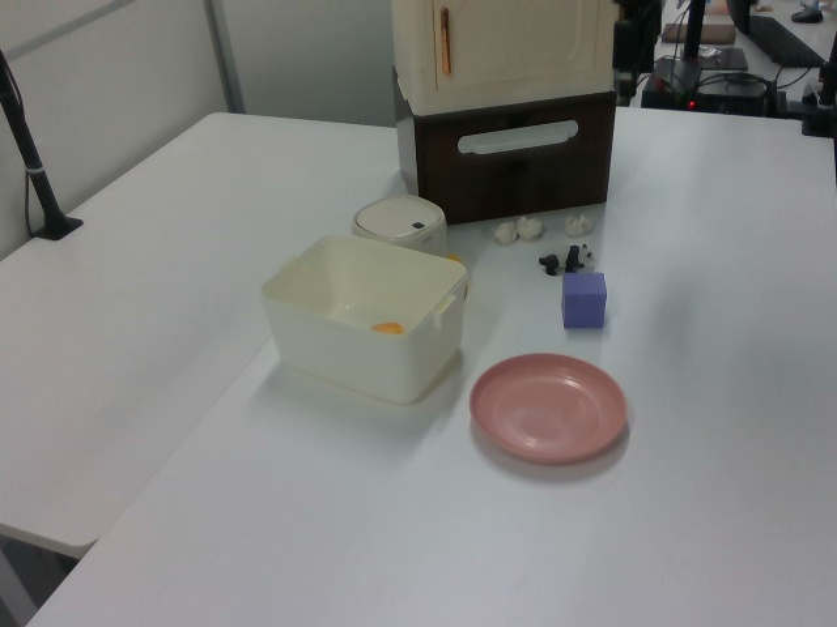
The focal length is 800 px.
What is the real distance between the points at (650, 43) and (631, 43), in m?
0.121
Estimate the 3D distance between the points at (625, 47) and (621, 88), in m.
0.062
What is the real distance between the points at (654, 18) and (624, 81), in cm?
9.2
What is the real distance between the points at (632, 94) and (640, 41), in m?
0.069
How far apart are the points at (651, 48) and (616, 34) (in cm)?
12.7
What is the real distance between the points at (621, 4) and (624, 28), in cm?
4.0
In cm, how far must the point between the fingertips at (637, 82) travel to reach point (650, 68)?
4.4
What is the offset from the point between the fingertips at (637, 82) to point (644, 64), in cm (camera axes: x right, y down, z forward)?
1.6, -3.3, 2.5
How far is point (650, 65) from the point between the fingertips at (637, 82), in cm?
4.4
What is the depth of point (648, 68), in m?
1.135
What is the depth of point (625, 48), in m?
1.018
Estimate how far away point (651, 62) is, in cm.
112.7
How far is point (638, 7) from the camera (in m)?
1.016
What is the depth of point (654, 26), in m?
1.073
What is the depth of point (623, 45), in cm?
101.7
